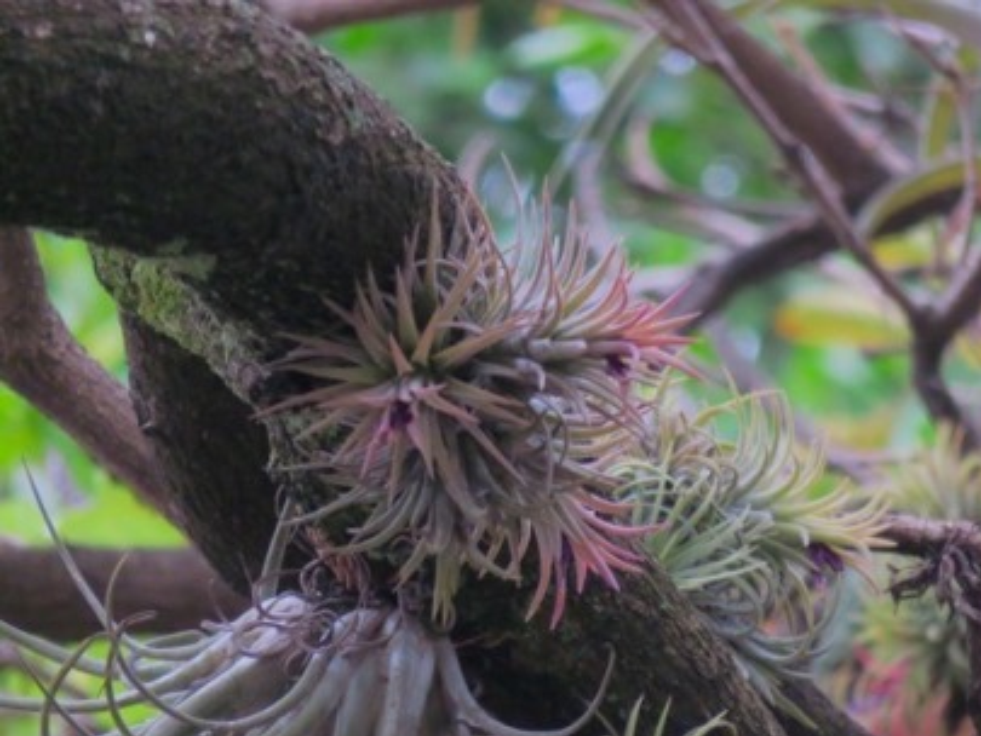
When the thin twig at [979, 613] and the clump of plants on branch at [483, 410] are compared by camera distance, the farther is the thin twig.
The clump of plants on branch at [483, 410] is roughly 14.9 cm across.
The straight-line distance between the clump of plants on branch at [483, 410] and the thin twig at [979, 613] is 35.4 cm.
